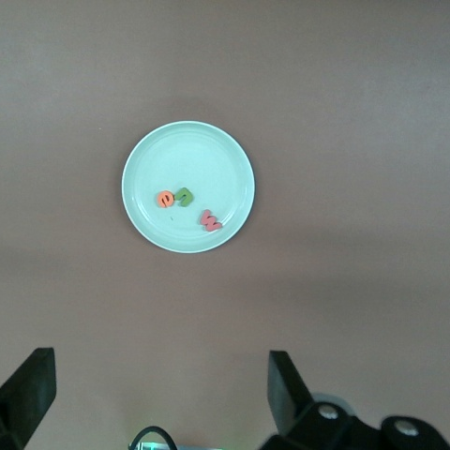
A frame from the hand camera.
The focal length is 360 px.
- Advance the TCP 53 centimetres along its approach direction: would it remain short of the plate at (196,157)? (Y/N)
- N
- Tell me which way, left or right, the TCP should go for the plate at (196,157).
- right
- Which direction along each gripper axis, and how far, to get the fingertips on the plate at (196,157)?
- right by 2.6 centimetres, up by 11.9 centimetres and forward by 40.1 centimetres
